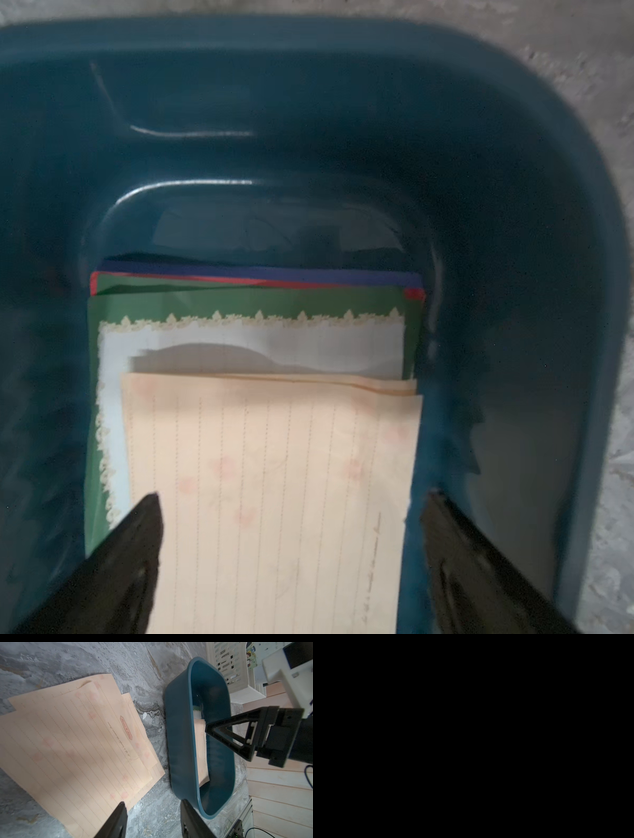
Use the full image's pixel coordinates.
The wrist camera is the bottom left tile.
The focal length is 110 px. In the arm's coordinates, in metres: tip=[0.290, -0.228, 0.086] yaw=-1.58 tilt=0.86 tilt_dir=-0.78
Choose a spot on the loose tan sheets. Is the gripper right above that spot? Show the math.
Loose tan sheets: at (76, 744)
Going straight down, the gripper lands at: (121, 786)
Gap right in the image ≈ -0.054 m
Gap up in the image ≈ 0.052 m
Image right, in the arm's axes = (cos(yaw), sin(yaw)) = (cos(-1.58), sin(-1.58)) = (-0.009, -1.000)
Image up, in the arm's axes = (-sin(yaw), cos(yaw)) = (1.000, -0.009)
Move = gap right × image right + gap up × image up = -0.054 × (-0.009, -1.000) + 0.052 × (1.000, -0.009) = (0.052, 0.054) m
New position = tip + move = (0.290, -0.228) + (0.052, 0.054) = (0.342, -0.174) m
Distance to move = √(0.052² + 0.054²) = 0.075 m
Lined up (within 0.02 m)? 0.075 ≥ 0.02, so no
